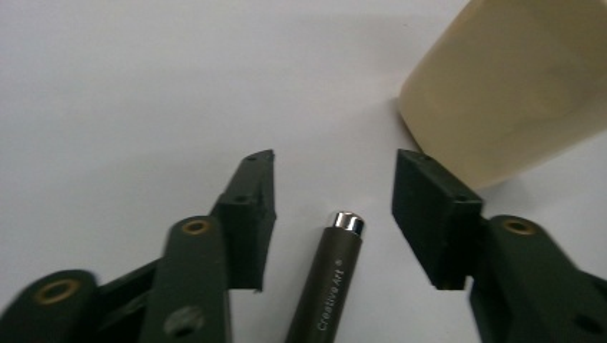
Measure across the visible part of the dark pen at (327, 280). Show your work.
True size ≈ 1.8 cm
Endpoints: (309, 274), (348, 287)
Apparent size = √((348 − 309)² + (287 − 274)²) = 41 px
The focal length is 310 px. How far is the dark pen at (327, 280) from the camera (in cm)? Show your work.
Depth = focal length × true size ÷ apparent size = 310 × 1.8 ÷ 41 = 13.6 cm
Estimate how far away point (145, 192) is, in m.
0.145
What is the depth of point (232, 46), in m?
0.203
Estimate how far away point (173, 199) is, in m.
0.147
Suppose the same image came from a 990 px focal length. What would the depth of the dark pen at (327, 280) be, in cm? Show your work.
Depth = focal length × true size ÷ apparent size = 990 × 1.8 ÷ 41 = 43.5 cm
